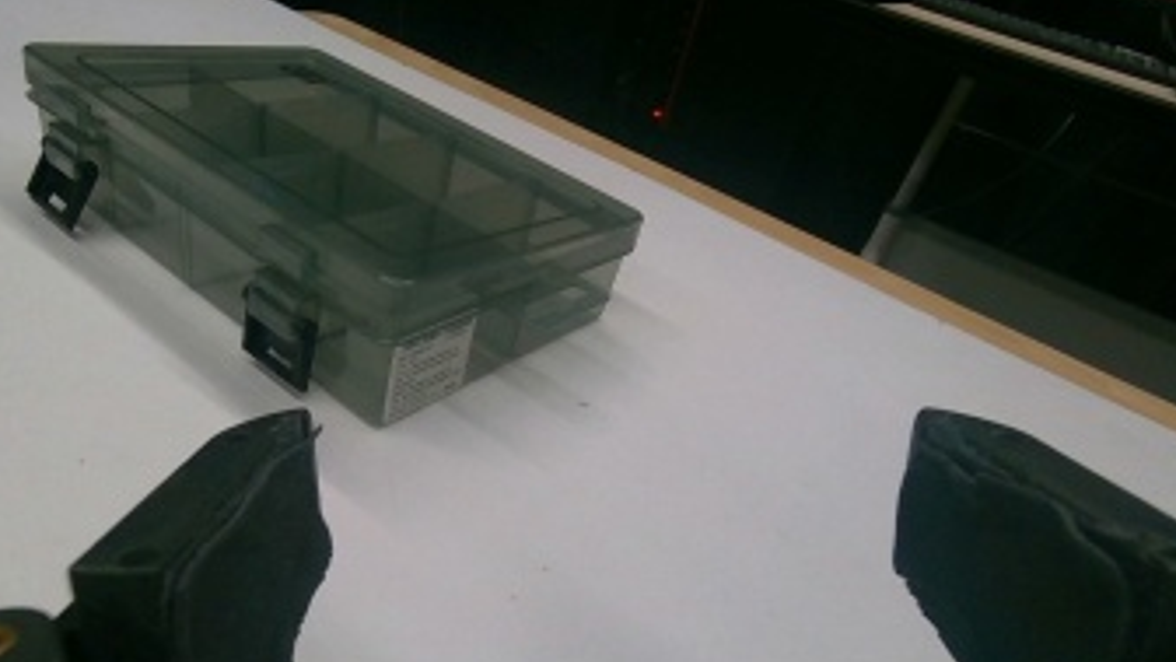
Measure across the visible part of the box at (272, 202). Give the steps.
True size ≈ 20.8 cm
Endpoints: (30, 81), (547, 339)
Size in pixels = sqrt((547 - 30)^2 + (339 - 81)^2) = 578 px
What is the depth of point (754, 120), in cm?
170.3
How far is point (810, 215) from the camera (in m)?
1.760
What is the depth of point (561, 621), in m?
0.190
